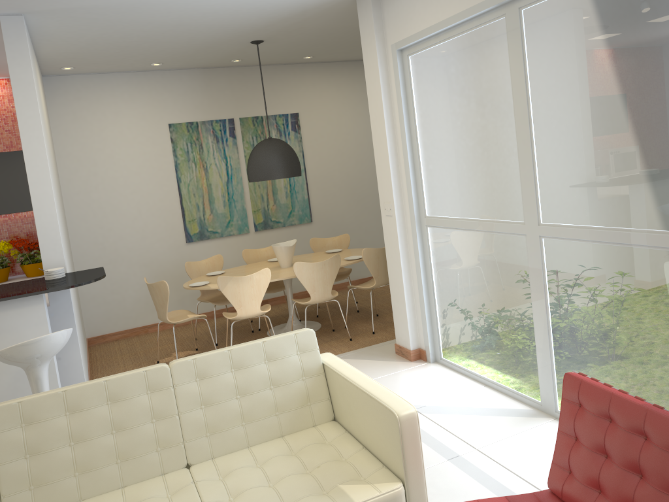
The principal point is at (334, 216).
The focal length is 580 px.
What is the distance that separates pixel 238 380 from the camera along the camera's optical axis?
296 cm

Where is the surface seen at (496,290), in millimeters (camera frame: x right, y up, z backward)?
(1152, -525, -4119)

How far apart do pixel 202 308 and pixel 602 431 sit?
5899 mm

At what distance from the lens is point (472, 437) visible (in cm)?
362

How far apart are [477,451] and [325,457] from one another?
1184 mm

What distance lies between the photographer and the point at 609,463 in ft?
7.15

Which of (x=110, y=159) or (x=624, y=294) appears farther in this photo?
(x=110, y=159)

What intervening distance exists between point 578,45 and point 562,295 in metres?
1.47

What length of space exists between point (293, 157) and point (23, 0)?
291cm

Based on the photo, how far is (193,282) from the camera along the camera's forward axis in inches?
243

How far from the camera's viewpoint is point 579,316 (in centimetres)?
344

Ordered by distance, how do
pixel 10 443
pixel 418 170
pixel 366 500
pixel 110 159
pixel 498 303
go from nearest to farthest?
pixel 366 500 → pixel 10 443 → pixel 498 303 → pixel 418 170 → pixel 110 159

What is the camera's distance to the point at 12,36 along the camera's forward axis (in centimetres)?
431

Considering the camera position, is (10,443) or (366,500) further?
(10,443)

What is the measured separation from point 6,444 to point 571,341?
121 inches

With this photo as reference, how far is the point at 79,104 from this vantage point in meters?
6.77

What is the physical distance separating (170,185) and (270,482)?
5192 millimetres

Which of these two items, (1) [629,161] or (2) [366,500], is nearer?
(2) [366,500]

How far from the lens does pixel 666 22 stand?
8.80 ft

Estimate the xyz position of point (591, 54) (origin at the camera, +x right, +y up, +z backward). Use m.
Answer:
(1.37, 0.86, -3.08)

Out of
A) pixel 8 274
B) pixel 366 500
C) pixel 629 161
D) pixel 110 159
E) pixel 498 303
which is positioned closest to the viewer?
pixel 366 500

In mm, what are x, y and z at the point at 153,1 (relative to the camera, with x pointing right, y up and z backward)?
(-1384, 1648, -4431)

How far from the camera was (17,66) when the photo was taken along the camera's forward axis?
4327 mm
